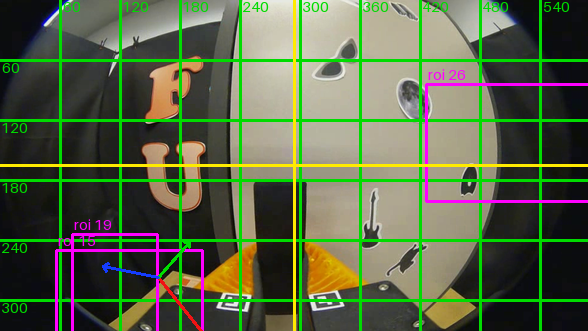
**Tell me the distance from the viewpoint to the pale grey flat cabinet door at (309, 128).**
The distance between the lens and the pale grey flat cabinet door at (309, 128) is 15.6 cm.

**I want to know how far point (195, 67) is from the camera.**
The photo places point (195, 67) at a depth of 60.6 cm.

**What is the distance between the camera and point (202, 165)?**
The camera is separated from point (202, 165) by 59.0 cm.

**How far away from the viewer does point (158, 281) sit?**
The range from the camera to point (158, 281) is 59.4 cm.

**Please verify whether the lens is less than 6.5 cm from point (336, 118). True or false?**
False.

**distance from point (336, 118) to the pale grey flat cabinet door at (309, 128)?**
The segment joining point (336, 118) and the pale grey flat cabinet door at (309, 128) has a length of 2.5 cm.

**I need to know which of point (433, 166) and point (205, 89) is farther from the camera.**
Between point (433, 166) and point (205, 89), the more distant from the lens is point (205, 89).

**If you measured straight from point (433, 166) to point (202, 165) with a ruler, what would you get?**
The segment joining point (433, 166) and point (202, 165) has a length of 61.1 cm.

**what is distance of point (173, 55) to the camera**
The depth of point (173, 55) is 60.5 cm.

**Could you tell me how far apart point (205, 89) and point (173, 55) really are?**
Between point (205, 89) and point (173, 55), the distance is 31.0 cm.

